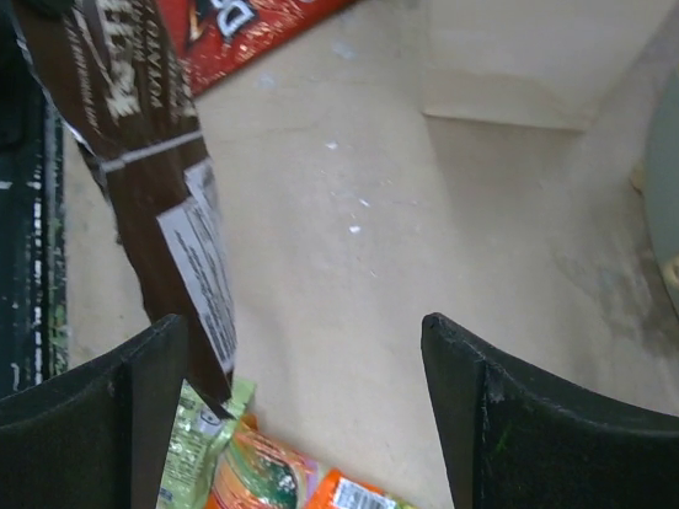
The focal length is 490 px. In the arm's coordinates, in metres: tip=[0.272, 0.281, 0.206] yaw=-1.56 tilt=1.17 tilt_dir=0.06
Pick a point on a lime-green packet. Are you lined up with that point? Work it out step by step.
Lime-green packet: at (198, 438)
Spot straight below the gripper: (343, 369)
Error right in the image ≈ -0.096 m
Error up in the image ≈ -0.045 m
Image right, in the arm's axes = (cos(yaw), sin(yaw)) = (cos(-1.56), sin(-1.56)) = (0.011, -1.000)
Image up, in the arm's axes = (-sin(yaw), cos(yaw)) = (1.000, 0.011)
Move = error right × image right + error up × image up = -0.096 × (0.011, -1.000) + (-0.045) × (1.000, 0.011) = (-0.046, 0.096) m
New position = tip + move = (0.272, 0.281) + (-0.046, 0.096) = (0.226, 0.377) m
Length of the move = √((-0.046)² + 0.096²) = 0.106 m
Lined up (within 0.02 m)? 0.106 ≥ 0.02, so no
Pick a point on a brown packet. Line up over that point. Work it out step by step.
Brown packet: at (103, 59)
Spot straight below the gripper: (343, 369)
Error right in the image ≈ -0.052 m
Error up in the image ≈ 0.072 m
Image right, in the arm's axes = (cos(yaw), sin(yaw)) = (cos(-1.56), sin(-1.56)) = (0.011, -1.000)
Image up, in the arm's axes = (-sin(yaw), cos(yaw)) = (1.000, 0.011)
Move = error right × image right + error up × image up = -0.052 × (0.011, -1.000) + 0.072 × (1.000, 0.011) = (0.071, 0.053) m
New position = tip + move = (0.272, 0.281) + (0.071, 0.053) = (0.343, 0.334) m
Length of the move = √(0.071² + 0.053²) = 0.089 m
Lined up to begin with (within 0.02 m)? 0.089 ≥ 0.02, so no
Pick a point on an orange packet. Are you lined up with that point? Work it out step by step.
Orange packet: at (278, 505)
Spot straight below the gripper: (343, 369)
Error right in the image ≈ -0.039 m
Error up in the image ≈ -0.083 m
Image right, in the arm's axes = (cos(yaw), sin(yaw)) = (cos(-1.56), sin(-1.56)) = (0.011, -1.000)
Image up, in the arm's axes = (-sin(yaw), cos(yaw)) = (1.000, 0.011)
Move = error right × image right + error up × image up = -0.039 × (0.011, -1.000) + (-0.083) × (1.000, 0.011) = (-0.083, 0.038) m
New position = tip + move = (0.272, 0.281) + (-0.083, 0.038) = (0.189, 0.319) m
Length of the move = √((-0.083)² + 0.038²) = 0.091 m
Lined up (within 0.02 m)? 0.091 ≥ 0.02, so no
